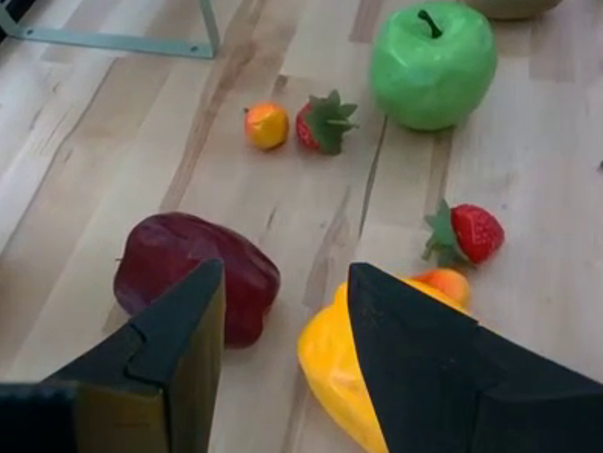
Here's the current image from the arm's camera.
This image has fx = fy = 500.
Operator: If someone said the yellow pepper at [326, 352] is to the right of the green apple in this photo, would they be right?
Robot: no
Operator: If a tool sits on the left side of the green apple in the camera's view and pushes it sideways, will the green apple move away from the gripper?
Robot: yes
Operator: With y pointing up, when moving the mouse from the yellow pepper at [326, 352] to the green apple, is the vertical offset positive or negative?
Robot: positive
